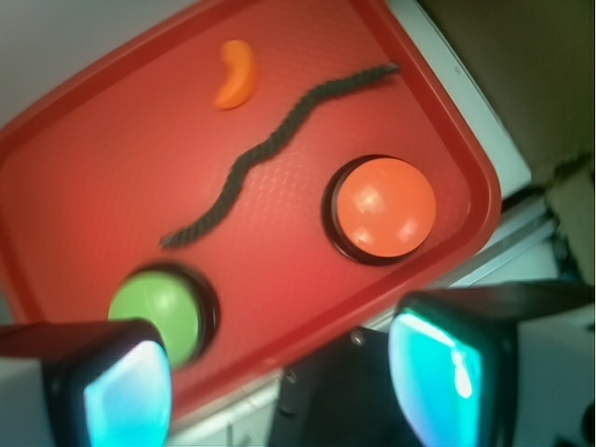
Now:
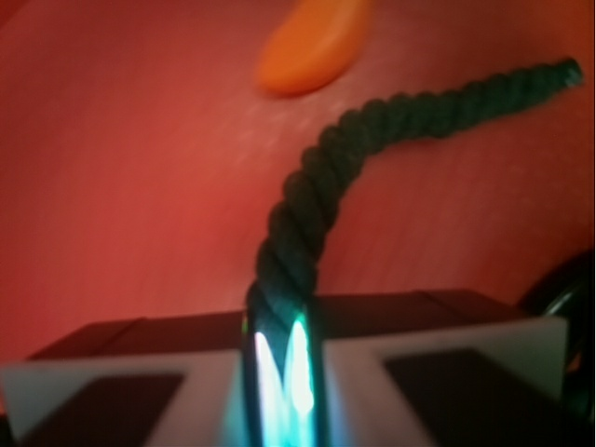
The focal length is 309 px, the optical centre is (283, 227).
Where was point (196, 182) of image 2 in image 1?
[197, 146]
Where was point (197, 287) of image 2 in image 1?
[192, 193]
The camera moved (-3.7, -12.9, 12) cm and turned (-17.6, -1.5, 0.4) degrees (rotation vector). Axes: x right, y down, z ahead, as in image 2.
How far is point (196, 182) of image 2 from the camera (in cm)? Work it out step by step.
Match in image 1: (197, 146)
Lens distortion: small
With the camera's turn undone = (197, 146) rotated by (17.6, 1.5, -0.4) degrees = (193, 34)
Parallax in y = 34 - 182 = -148 px
Pixels from centre = 34 - 227 = -193 px
Depth = (focal length · move down - pixels from centre · move ahead) / parallax = (309 · (-12.9) - (-193) · 12) / (-148) = (-3986.1 - (-2316)) / (-148) = -1670.1 / (-148) = 11.3 cm
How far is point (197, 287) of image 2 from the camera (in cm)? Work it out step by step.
Match in image 1: (192, 193)
Lens distortion: small
With the camera's turn undone = (192, 193) rotated by (17.6, 1.5, -0.4) degrees = (193, 92)
Parallax in y = 92 - 287 = -195 px
Pixels from centre = 92 - 227 = -135 px
Depth = (focal length · move down - pixels from centre · move ahead) / parallax = (309 · (-12.9) - (-135) · 12) / (-195) = (-3986.1 - (-1620)) / (-195) = -2366.1 / (-195) = 12.1 cm
